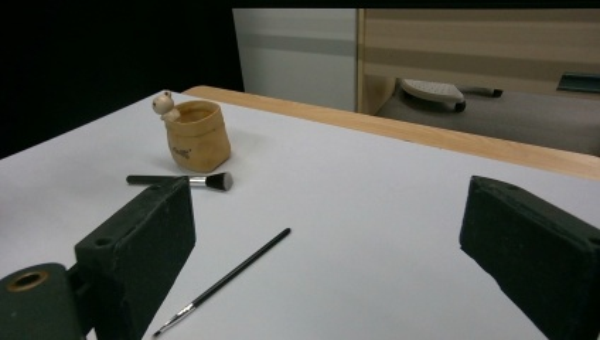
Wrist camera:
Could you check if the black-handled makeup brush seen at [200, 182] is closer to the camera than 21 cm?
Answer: nope
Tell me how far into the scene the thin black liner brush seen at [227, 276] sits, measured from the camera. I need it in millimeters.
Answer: 275
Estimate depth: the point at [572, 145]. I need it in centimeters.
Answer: 143.7
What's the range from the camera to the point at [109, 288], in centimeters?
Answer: 6.1
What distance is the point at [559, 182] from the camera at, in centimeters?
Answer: 34.6
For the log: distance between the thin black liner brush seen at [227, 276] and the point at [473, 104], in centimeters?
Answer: 201.3
